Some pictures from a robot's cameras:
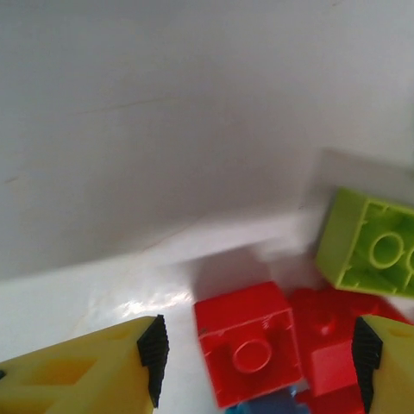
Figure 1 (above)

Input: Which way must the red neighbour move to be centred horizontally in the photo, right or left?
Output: left
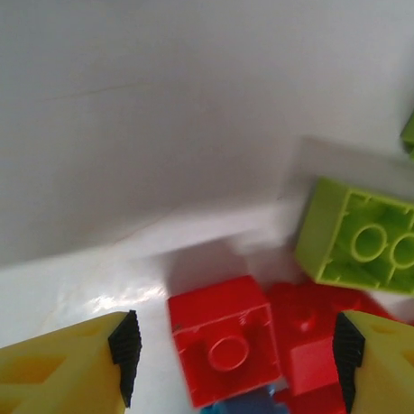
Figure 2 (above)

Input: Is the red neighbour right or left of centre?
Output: right
